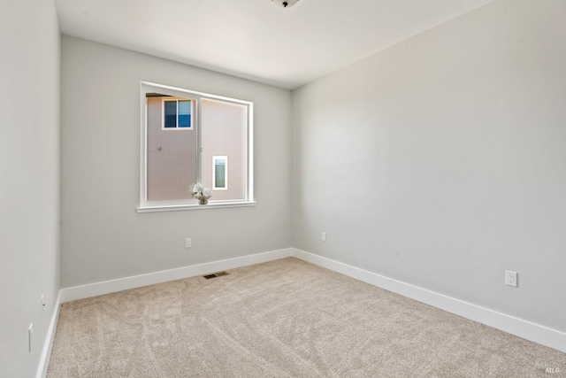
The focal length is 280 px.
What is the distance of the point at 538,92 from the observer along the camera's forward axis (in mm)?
2047

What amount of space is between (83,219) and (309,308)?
7.80 ft

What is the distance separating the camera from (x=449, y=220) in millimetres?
2559

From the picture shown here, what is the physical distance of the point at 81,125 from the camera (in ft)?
9.21

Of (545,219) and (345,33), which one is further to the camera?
(345,33)

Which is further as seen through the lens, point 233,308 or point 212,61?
point 212,61

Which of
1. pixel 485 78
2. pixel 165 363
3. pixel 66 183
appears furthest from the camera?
pixel 66 183

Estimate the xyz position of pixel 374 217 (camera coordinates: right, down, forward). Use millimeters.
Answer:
(1038, 321, 3209)

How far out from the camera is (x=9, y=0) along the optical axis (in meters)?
1.09

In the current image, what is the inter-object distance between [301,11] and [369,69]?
119 centimetres

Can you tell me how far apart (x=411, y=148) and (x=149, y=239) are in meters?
3.00

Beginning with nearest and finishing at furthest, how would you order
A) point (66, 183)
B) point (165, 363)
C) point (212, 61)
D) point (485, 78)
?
1. point (165, 363)
2. point (485, 78)
3. point (66, 183)
4. point (212, 61)

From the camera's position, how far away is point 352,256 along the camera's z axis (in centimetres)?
348

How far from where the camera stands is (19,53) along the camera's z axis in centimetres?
125

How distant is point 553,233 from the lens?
6.54 feet

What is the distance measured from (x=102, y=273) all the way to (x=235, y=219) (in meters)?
1.62

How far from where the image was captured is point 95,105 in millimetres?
2877

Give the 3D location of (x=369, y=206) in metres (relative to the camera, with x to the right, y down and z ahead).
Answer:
(1.00, 0.20, 3.27)

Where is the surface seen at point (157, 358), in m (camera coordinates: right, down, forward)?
(-0.82, 1.11, 1.85)

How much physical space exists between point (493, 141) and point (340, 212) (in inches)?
71.2

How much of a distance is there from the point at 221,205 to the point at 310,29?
2.29m

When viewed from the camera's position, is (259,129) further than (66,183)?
Yes

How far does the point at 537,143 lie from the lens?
2.06 m
